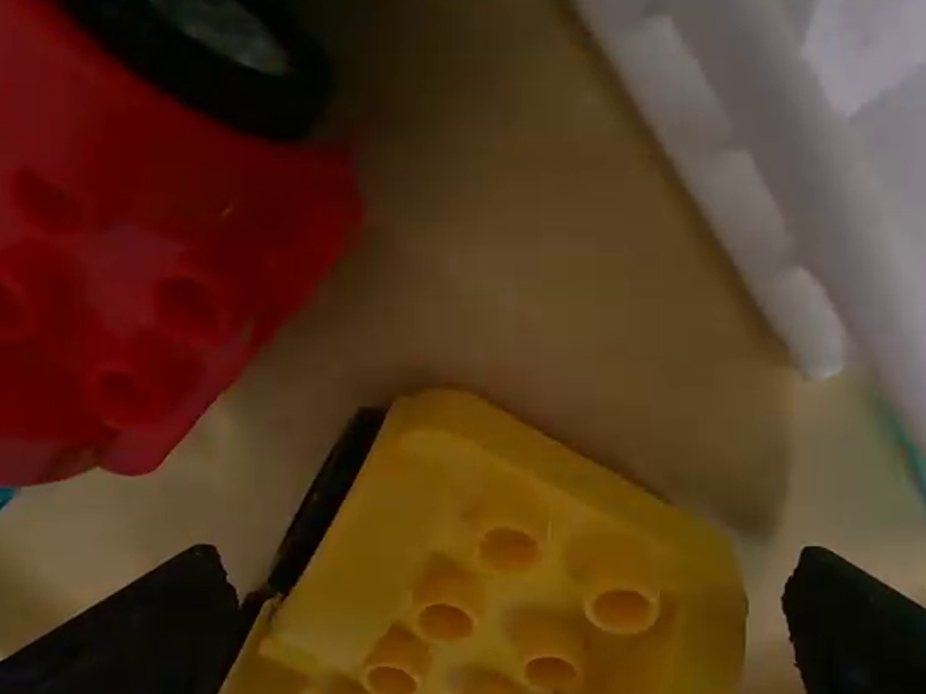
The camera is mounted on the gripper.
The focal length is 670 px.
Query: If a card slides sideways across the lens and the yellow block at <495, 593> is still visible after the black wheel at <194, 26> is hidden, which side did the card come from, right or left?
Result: left
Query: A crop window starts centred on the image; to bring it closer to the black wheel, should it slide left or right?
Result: left
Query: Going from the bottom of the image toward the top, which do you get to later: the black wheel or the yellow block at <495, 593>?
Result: the black wheel
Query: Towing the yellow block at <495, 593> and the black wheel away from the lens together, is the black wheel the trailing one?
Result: yes
